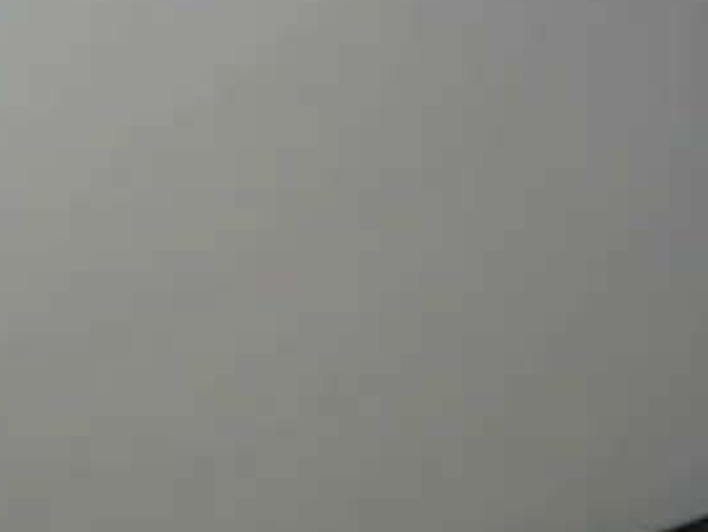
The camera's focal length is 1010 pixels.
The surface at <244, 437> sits 26.8 inches from the camera.
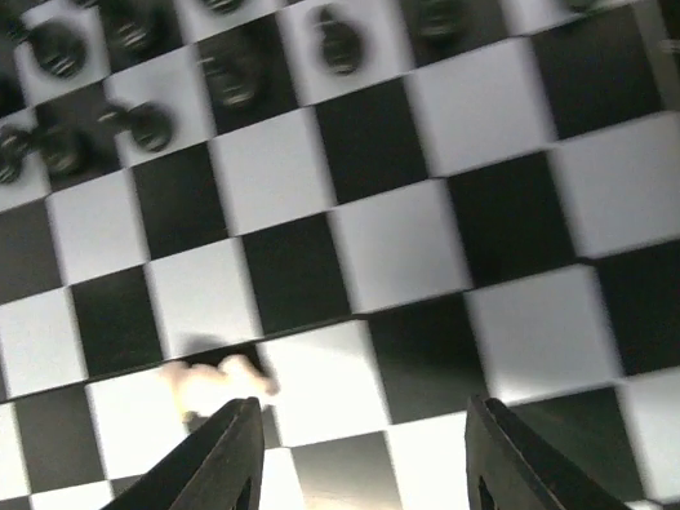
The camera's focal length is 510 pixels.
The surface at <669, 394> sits 5.0 inches from the camera.
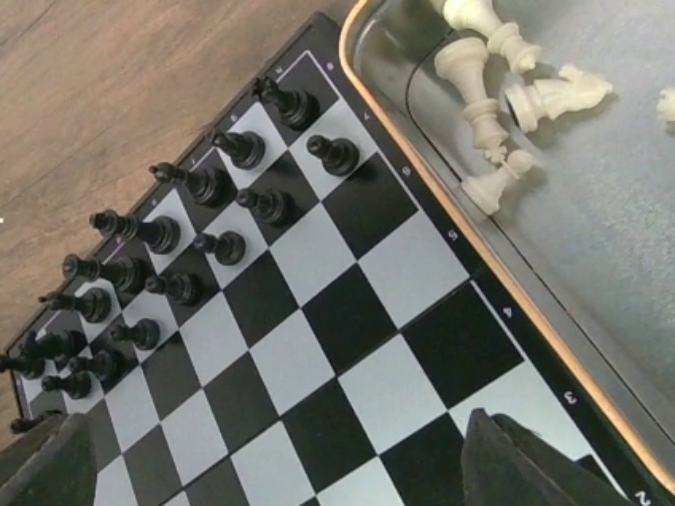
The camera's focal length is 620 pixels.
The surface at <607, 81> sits 8.6 inches from the camera.
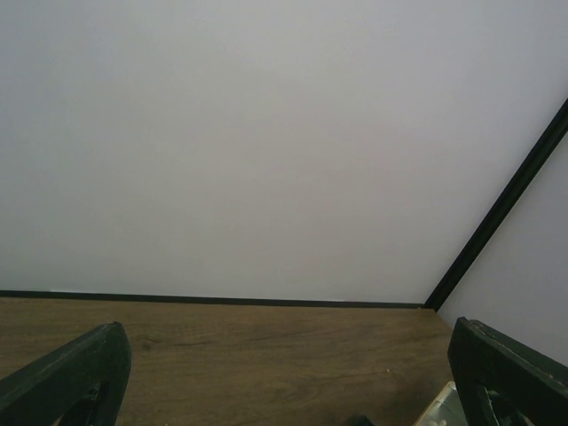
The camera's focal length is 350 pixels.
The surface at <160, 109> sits 18.3 inches from the camera.
